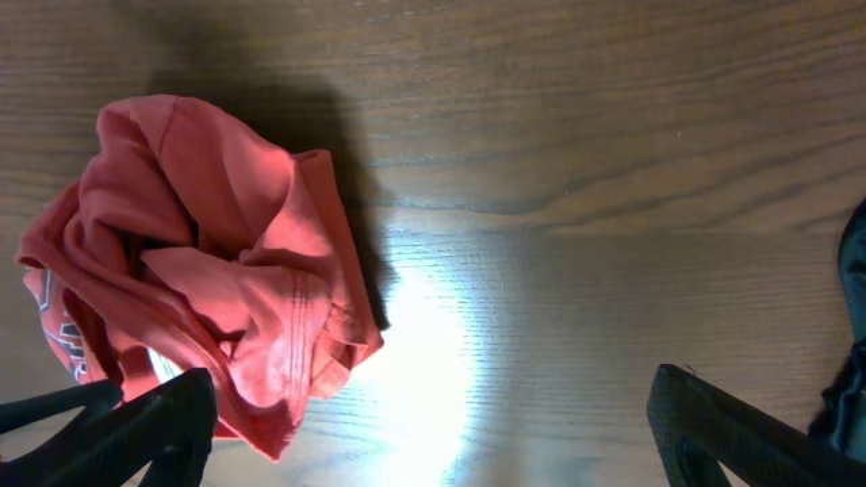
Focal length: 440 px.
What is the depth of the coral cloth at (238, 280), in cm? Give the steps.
True size ≈ 21.0 cm
Edges: (50, 204), (381, 339)
Size in pixels = √((381 - 50)² + (339 - 204)²) = 357 px
Distance = focal length × true size / size in pixels = 440 × 21.0 / 357 = 25.9 cm
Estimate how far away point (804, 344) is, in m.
0.283
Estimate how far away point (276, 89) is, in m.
0.275
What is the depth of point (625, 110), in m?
0.252
